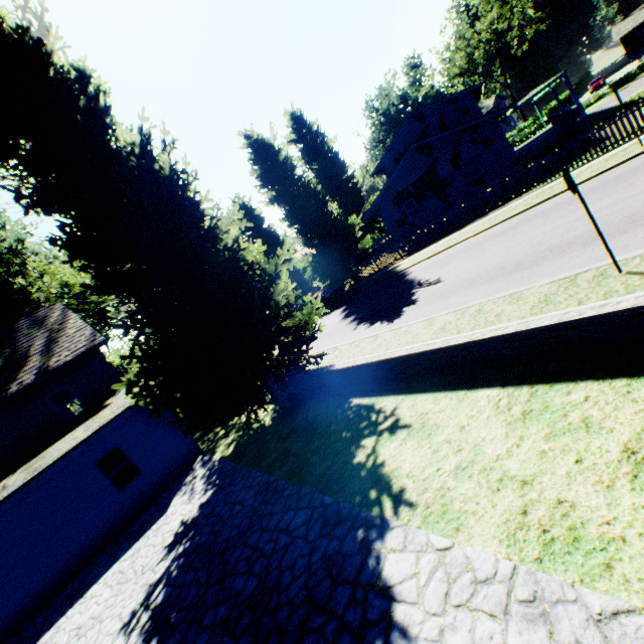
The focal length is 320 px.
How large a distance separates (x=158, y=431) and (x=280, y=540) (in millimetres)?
9627

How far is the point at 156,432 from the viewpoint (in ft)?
43.7

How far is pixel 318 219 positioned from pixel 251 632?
1047 inches

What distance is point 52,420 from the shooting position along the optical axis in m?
15.4

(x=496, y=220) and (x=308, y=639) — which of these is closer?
(x=308, y=639)

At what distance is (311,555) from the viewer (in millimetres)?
5109

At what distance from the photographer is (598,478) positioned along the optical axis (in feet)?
11.6

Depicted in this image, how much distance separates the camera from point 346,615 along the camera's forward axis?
3.95 metres

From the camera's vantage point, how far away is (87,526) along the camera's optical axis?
37.7 feet

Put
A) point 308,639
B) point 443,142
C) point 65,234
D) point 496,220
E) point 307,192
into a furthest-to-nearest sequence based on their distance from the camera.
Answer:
point 307,192, point 443,142, point 496,220, point 65,234, point 308,639

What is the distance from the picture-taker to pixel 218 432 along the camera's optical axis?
15.1 metres

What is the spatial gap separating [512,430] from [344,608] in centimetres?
331

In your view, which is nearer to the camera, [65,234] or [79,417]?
[65,234]

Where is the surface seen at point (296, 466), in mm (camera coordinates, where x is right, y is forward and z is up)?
(-625, 7844, -3517)

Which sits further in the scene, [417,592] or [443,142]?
[443,142]

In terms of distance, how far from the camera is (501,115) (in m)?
21.7

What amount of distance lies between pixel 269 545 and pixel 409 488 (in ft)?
9.62

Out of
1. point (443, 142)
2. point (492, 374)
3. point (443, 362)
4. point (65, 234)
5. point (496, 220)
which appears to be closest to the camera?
point (492, 374)

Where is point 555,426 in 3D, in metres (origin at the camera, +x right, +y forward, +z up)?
(3.19, 4.39, -1.42)

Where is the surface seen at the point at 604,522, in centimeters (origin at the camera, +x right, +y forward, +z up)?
(277, 316, -197)

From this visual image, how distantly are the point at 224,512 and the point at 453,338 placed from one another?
6.94 metres

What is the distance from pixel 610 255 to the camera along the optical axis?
6168 mm

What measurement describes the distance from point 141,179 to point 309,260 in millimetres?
21589
